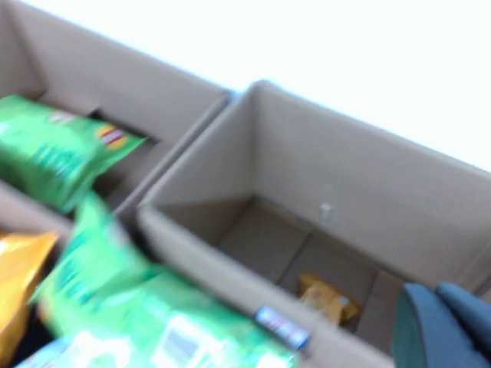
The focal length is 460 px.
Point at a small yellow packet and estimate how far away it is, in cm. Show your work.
Pixel: (321, 295)
Edges: (300, 281), (351, 318)
Size in the image = √((351 - 300)² + (318 - 281)²) = 63 px
Physical size ≈ 6.4 cm
Depth = focal length × physical size / size in the image = 460 × 6.4 / 63 = 46.7 cm
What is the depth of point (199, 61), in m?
0.522
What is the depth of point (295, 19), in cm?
42.5
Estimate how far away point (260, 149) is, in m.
0.512
